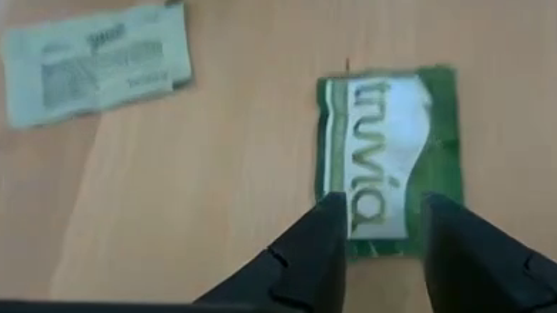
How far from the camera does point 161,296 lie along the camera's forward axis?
0.12m

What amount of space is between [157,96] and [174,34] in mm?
21

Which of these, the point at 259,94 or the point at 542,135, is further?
the point at 259,94

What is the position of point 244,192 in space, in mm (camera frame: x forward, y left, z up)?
(127, 9, -10)

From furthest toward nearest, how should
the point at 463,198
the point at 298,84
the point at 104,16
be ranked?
the point at 104,16, the point at 298,84, the point at 463,198

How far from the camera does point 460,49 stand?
12.6cm

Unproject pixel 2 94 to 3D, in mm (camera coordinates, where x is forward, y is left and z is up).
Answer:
(156, 88, 20)

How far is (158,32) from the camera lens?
0.492ft

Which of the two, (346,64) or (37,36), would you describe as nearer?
(346,64)

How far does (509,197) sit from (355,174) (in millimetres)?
39

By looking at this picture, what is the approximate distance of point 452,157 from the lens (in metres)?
0.12

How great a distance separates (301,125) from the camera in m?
0.13

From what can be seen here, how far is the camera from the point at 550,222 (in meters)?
0.11

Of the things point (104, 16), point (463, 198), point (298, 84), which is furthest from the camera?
point (104, 16)

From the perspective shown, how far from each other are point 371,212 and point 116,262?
0.07m

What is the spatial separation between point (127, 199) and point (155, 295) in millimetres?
28

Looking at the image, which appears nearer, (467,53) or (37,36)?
(467,53)

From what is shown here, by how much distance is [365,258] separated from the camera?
0.377 feet

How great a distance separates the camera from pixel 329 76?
13.2 cm

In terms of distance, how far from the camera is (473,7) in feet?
0.42

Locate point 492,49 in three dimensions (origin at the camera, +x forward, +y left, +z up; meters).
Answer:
(0.124, -0.061, 0.031)

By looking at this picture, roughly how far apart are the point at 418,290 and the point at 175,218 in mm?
66
